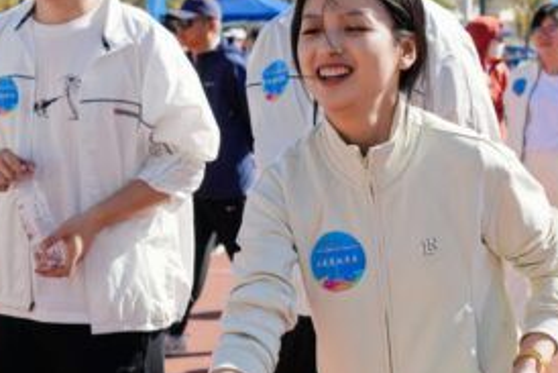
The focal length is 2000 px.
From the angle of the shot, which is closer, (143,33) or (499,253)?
(499,253)

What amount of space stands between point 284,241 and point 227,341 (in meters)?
0.29

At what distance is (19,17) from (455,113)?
1587 mm

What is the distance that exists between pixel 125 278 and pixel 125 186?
27 centimetres

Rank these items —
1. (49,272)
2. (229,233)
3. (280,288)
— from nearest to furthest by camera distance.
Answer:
1. (280,288)
2. (49,272)
3. (229,233)

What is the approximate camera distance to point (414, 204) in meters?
4.10

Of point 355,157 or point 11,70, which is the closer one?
point 355,157

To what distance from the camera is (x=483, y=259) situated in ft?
13.6

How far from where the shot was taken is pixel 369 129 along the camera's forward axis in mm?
4153

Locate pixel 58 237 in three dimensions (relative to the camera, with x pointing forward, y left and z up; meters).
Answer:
(5.67, 0.63, -0.14)

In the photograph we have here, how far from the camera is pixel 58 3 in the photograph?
580 centimetres

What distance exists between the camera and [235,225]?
12.3 meters

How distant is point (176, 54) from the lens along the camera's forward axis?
590cm

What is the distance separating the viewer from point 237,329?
3.97 metres

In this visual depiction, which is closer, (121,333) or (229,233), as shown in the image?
(121,333)

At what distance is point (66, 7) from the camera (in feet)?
19.1

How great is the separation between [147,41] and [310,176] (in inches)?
68.5

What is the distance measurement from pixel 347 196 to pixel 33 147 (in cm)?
190

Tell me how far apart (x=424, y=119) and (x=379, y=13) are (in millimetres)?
261

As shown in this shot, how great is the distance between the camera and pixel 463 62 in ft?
16.4

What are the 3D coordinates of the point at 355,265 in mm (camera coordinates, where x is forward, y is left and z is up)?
(4101, -156, -163)

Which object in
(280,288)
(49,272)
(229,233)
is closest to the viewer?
(280,288)

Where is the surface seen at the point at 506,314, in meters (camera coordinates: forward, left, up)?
(4.21, -0.48, -0.27)
